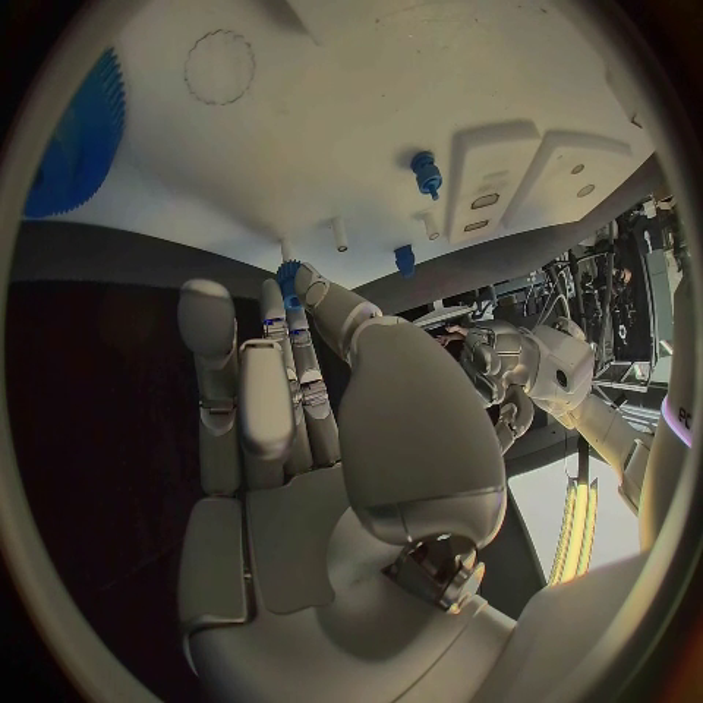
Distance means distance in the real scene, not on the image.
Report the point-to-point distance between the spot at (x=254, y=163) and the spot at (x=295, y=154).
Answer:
19 millimetres.
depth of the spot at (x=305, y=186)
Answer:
92 millimetres.
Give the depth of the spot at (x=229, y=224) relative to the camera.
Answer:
98 millimetres.
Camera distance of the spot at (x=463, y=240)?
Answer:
193 millimetres.
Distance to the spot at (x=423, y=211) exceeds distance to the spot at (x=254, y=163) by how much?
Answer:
67 millimetres.
